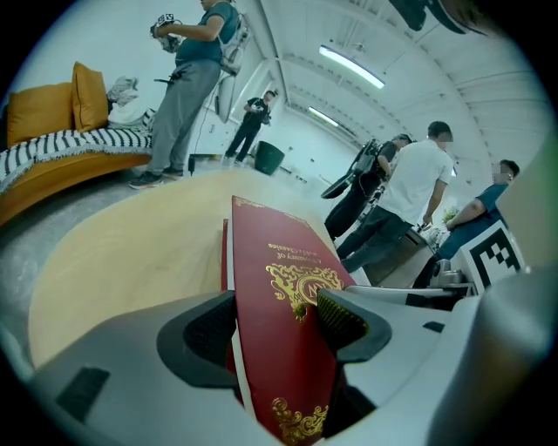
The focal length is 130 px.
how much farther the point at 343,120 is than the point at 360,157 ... 228 centimetres
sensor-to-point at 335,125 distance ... 384 centimetres
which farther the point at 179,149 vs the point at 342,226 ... the point at 342,226
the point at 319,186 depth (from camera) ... 308 centimetres
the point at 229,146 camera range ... 249 centimetres
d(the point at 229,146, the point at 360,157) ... 250 centimetres
